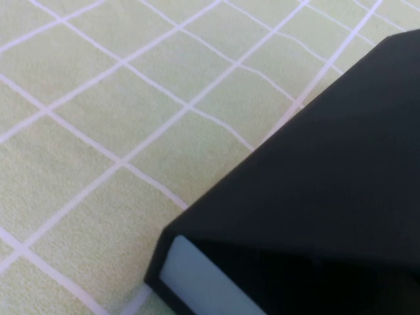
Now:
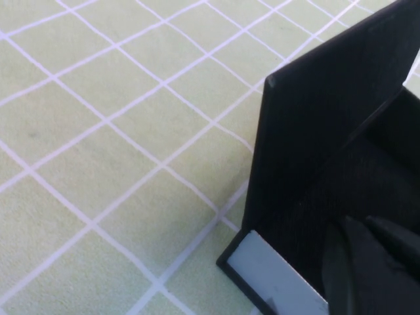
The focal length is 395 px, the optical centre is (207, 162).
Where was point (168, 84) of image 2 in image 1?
[129, 63]
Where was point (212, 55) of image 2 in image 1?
[184, 27]
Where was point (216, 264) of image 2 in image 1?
moved
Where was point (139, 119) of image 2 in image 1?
[91, 106]
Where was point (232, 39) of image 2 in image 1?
[208, 9]
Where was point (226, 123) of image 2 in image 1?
[204, 106]
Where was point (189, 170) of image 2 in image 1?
[159, 166]
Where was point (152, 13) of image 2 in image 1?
out of view
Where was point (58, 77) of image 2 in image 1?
out of view
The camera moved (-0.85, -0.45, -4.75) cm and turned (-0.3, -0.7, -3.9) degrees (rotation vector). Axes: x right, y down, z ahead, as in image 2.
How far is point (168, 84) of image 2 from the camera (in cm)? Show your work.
Same point in image 1: (129, 63)
Lens distortion: small
Without the rotation = (129, 63) rotated by (0.3, 0.7, 3.9) degrees = (141, 56)
Shift in y = 56 − 84 = -28 px
Pixels from centre = 56 − 162 = -106 px
Depth = (focal length × move down − pixels from centre × move ahead) ÷ shift = (395 × (-0.45) − (-106) × (-4.75)) ÷ (-28) = (-177.75 − 503.5) ÷ (-28) = -681.25 ÷ (-28) = 24.3 cm
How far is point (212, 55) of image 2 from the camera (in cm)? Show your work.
Same point in image 1: (184, 27)
Lens distortion: small
Without the rotation = (184, 27) rotated by (0.3, 0.7, 3.9) degrees = (198, 24)
Shift in y = 24 − 55 = -31 px
Pixels from centre = 24 − 162 = -138 px
Depth = (focal length × move down − pixels from centre × move ahead) ÷ shift = (395 × (-0.45) − (-138) × (-4.75)) ÷ (-31) = (-177.75 − 655.5) ÷ (-31) = -833.25 ÷ (-31) = 26.9 cm
